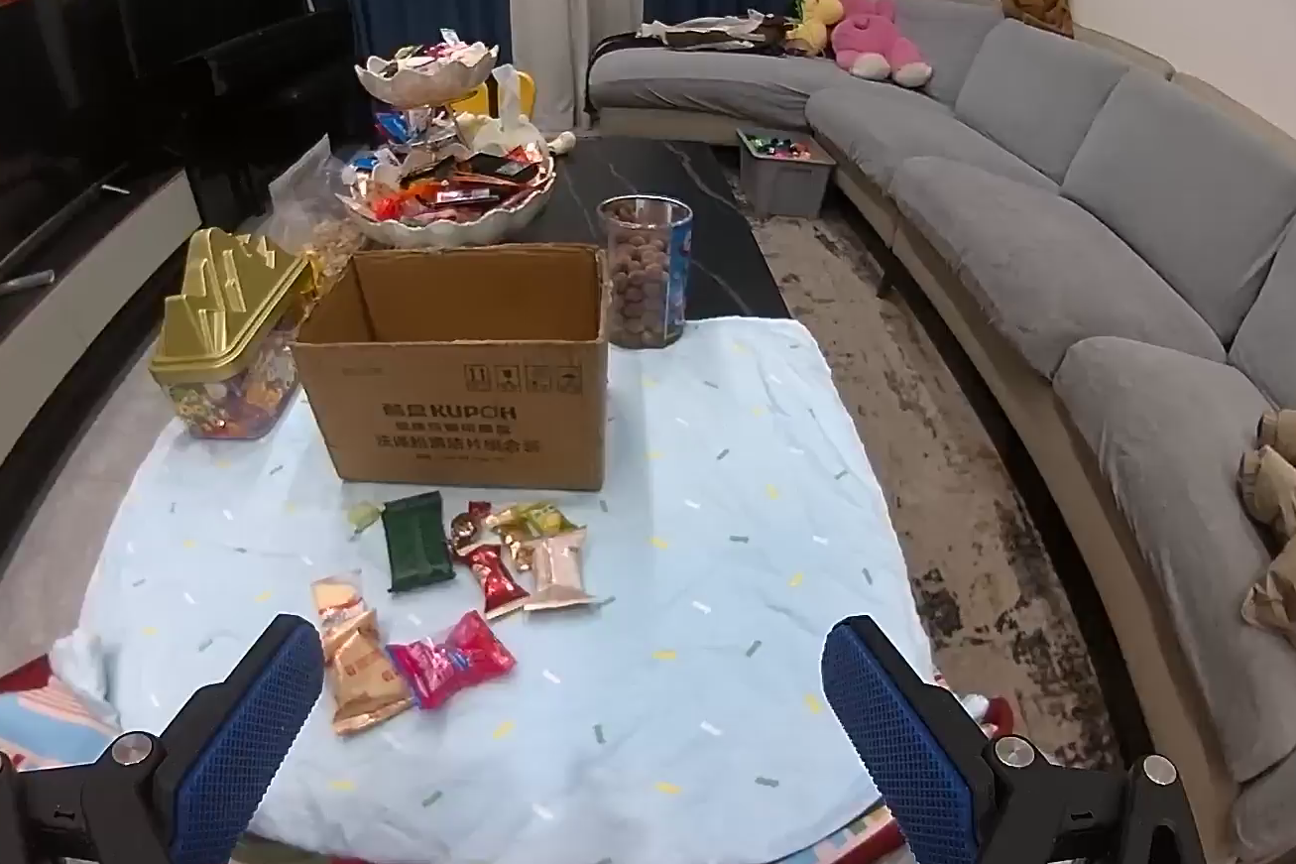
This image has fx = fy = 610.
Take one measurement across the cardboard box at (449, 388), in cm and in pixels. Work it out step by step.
Real span ≈ 20.3 cm
Opposite edges: (447, 483), (453, 250)
Apparent span = √((453 − 447)² + (483 − 250)²) = 233 px
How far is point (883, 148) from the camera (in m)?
1.26
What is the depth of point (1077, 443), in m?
0.70
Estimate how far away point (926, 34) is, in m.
1.73
